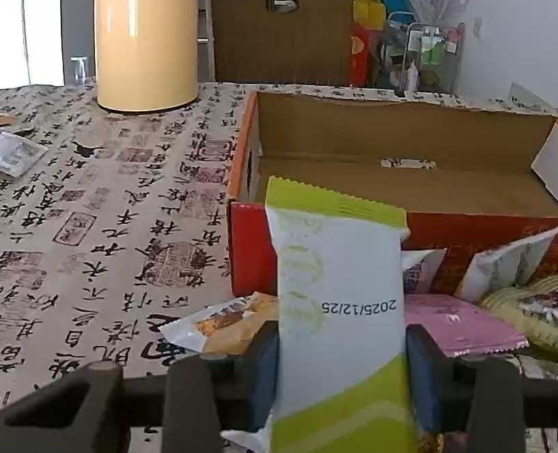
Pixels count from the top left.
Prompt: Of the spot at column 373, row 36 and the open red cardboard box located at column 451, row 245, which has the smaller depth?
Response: The open red cardboard box located at column 451, row 245.

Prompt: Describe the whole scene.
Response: A black gripper holds a green-and-white packet upright over a table whose cloth is printed with dark characters and reddish seal-like marks. Behind it is an open cardboard box with a red outside, with several other packets lying in front of it. A pale yellow cylindrical container stands further back on the left.

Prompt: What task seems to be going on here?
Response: Putting snack packets into a box

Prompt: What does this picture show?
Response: A robot gripper holds a green-and-white packet in front of an open red cardboard box on a table covered with a character-printed cloth.

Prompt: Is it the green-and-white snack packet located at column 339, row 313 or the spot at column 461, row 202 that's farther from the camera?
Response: The spot at column 461, row 202.

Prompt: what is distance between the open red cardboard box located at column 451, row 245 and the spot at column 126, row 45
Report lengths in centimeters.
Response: Approximately 47.5cm.

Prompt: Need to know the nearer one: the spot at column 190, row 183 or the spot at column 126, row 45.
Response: The spot at column 190, row 183.

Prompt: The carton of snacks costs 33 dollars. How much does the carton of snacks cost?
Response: 33 dollars

